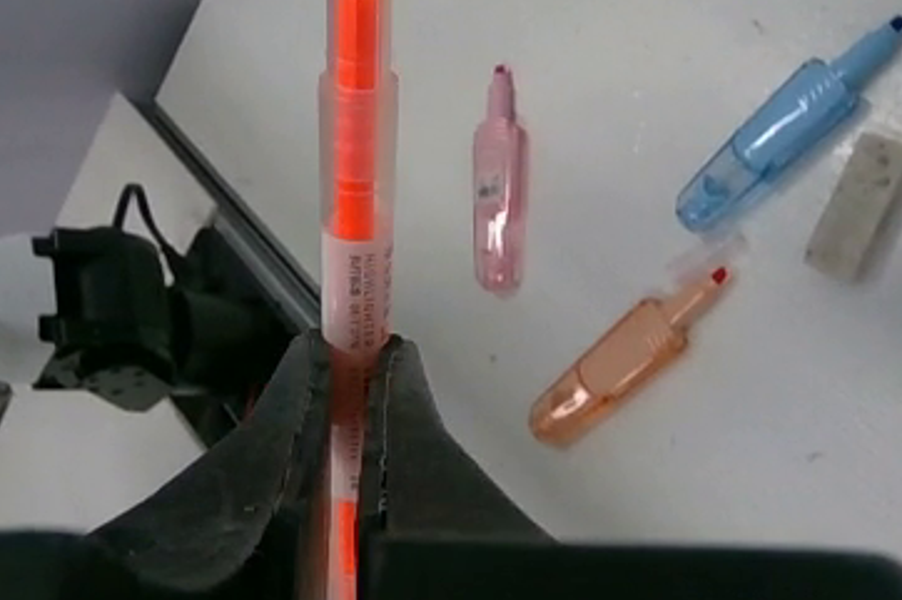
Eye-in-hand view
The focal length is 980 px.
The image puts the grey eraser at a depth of 35.4 cm.
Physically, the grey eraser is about 5.4 cm in length.
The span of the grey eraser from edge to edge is 2.3 cm.
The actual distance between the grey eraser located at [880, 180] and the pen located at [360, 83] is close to 29.6 cm.
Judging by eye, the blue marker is 37.6 cm from the camera.
